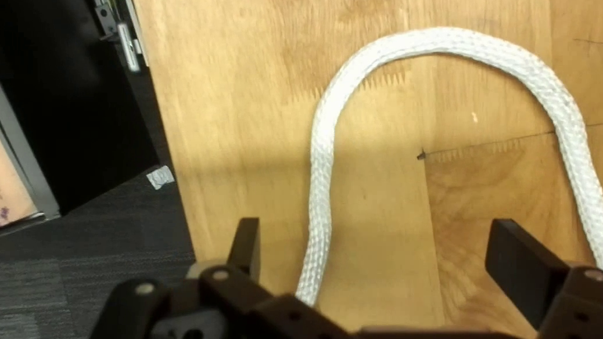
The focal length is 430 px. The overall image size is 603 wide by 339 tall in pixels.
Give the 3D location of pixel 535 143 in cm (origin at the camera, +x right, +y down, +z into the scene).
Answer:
(13.6, -1.5, 25.0)

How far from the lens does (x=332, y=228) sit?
26.2 cm

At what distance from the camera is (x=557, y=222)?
10.19 inches

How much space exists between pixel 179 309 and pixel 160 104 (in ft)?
0.554

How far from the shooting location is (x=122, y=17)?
1.026 m

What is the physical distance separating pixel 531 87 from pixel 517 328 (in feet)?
0.496

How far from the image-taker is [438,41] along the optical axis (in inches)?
9.25

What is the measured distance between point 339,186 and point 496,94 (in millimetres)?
104

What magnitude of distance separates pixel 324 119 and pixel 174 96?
0.088m

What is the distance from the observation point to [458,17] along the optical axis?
23.7cm

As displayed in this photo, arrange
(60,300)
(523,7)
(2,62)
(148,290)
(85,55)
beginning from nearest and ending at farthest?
1. (148,290)
2. (523,7)
3. (2,62)
4. (85,55)
5. (60,300)

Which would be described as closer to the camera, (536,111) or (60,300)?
(536,111)

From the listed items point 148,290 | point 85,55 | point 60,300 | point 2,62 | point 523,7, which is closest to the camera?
point 148,290

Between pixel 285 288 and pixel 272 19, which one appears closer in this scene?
pixel 272 19

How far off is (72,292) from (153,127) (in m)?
0.560

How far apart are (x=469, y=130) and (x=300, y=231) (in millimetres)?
116

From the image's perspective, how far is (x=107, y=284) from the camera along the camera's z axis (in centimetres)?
123.0

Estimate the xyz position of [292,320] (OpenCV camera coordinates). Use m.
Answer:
(-0.002, 0.030, 0.085)

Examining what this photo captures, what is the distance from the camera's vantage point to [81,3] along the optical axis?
3.156 feet

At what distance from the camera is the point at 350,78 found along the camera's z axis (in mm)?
237

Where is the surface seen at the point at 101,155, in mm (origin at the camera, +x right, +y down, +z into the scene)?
(-394, -28, 835)

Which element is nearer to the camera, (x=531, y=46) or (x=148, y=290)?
(x=148, y=290)

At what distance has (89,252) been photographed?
1.212 m
